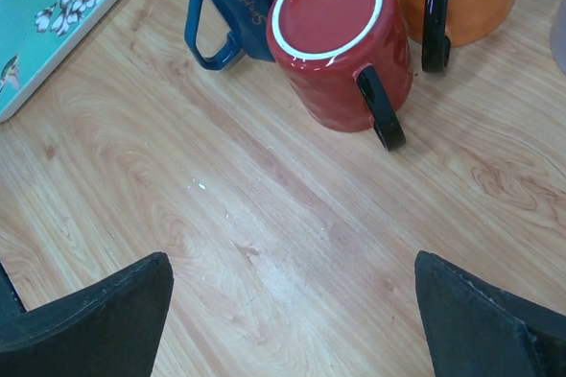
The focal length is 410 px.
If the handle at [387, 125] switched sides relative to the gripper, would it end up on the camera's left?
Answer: yes
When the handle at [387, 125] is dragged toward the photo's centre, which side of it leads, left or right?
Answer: left
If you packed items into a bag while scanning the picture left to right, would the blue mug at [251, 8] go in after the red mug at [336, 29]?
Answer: no
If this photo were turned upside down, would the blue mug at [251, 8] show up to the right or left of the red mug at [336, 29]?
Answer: right
